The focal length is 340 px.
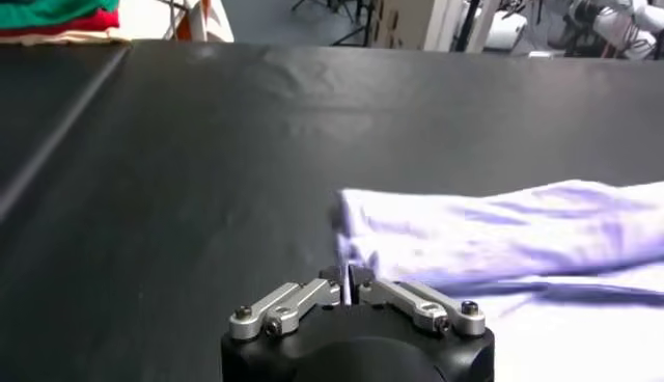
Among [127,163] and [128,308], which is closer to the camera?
[128,308]

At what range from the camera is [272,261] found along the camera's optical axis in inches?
10.73

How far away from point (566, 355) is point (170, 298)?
27.9 cm

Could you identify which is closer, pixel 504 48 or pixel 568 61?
pixel 568 61

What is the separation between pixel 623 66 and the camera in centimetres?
63.0

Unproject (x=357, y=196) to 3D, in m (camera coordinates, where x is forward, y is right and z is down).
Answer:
(0.317, 0.023, 0.004)

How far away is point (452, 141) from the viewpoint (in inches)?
16.38

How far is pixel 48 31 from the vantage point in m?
0.496

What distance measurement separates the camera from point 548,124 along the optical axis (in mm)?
466

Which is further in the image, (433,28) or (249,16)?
(249,16)

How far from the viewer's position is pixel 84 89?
426 mm

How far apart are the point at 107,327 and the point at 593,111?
64.1cm

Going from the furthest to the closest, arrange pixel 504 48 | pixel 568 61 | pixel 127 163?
pixel 504 48, pixel 568 61, pixel 127 163

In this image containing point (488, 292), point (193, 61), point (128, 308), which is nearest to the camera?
point (128, 308)

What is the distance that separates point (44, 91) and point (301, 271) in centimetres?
40.6

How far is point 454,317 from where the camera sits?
165mm

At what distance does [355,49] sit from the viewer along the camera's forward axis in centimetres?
57.7

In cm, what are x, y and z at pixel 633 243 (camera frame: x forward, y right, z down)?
(28.7, 25.6, 4.4)

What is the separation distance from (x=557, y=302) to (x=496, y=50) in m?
2.988

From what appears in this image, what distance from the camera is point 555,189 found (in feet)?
1.057

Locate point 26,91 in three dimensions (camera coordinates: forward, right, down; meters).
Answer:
(0.412, -0.373, -0.122)

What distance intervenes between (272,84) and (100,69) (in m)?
0.237

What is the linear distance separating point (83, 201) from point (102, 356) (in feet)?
0.489
